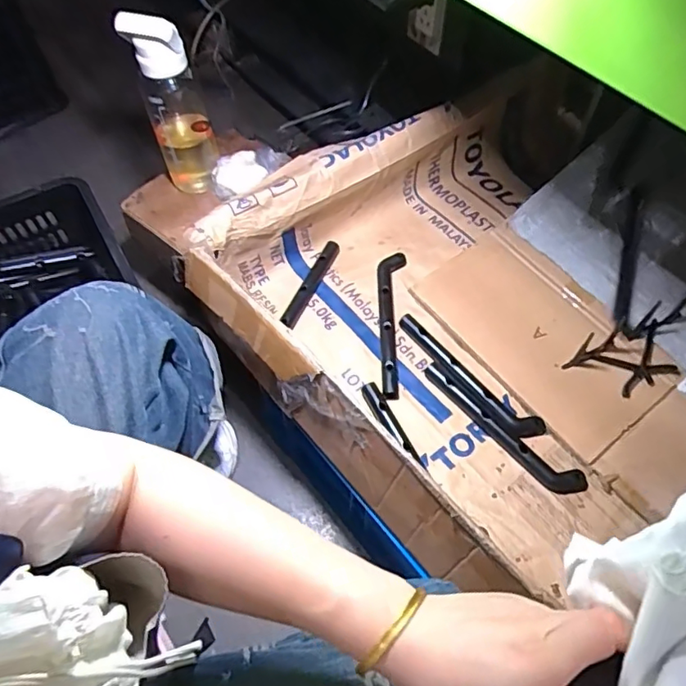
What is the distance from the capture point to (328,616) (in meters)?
0.331

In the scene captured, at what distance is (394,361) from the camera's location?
0.781 meters

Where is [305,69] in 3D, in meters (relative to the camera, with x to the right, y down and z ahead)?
(-0.082, -0.604, 1.217)

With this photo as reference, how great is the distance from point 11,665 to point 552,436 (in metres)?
0.651

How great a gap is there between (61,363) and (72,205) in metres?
0.417

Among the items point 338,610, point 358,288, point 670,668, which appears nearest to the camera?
point 670,668

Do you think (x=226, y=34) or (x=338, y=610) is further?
(x=226, y=34)

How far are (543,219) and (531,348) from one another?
8.75 inches

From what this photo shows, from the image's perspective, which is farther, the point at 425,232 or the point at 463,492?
the point at 425,232

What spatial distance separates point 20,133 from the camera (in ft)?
4.190

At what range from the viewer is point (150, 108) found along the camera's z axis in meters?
0.792

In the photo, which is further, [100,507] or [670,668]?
[100,507]

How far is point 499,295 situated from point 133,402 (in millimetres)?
537

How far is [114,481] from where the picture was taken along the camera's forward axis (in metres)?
0.343

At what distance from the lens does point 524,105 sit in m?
0.923

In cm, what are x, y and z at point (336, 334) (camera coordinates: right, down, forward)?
(-1.0, -1.3, 81.7)

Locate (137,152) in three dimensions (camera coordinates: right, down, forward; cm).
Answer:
(-51.7, -48.0, 139.4)

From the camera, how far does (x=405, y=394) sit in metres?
0.771

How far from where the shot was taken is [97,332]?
1.821 feet

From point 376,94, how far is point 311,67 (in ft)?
0.957

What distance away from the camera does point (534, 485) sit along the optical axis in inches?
27.84

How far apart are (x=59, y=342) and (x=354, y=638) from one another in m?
0.397

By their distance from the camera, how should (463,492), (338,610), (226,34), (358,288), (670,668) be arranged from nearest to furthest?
(670,668)
(338,610)
(463,492)
(358,288)
(226,34)
